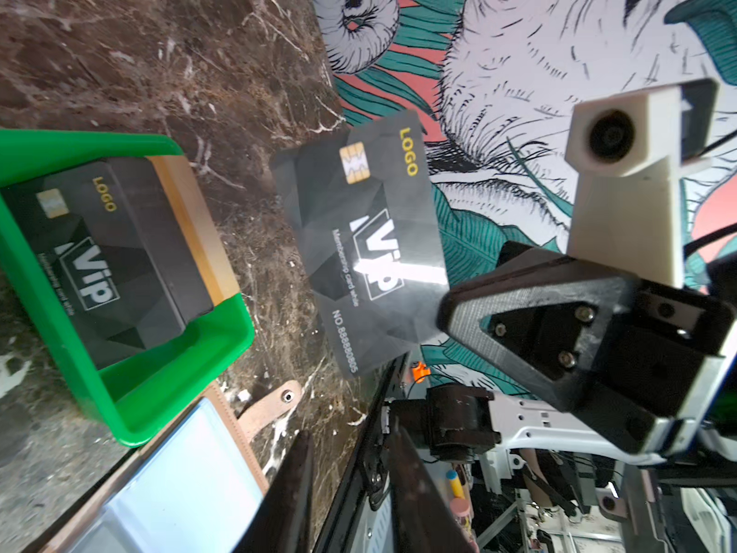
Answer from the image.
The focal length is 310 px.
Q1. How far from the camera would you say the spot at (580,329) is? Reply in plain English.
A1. The spot at (580,329) lies at roughly 146 millimeters from the camera.

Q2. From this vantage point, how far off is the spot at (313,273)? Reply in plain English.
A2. The spot at (313,273) appears at a camera distance of 114 millimeters.

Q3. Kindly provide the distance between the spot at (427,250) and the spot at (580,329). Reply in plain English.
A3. The Euclidean distance from the spot at (427,250) to the spot at (580,329) measures 81 millimeters.

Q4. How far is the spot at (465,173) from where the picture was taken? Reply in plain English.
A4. Seen from the camera, the spot at (465,173) lies at a depth of 628 millimeters.

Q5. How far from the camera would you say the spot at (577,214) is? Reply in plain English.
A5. The distance between the lens and the spot at (577,214) is 176 millimeters.

